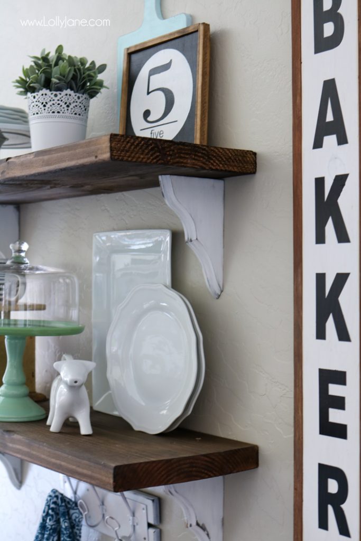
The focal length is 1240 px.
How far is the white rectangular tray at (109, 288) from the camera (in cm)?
254.0
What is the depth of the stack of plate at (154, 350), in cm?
235.8
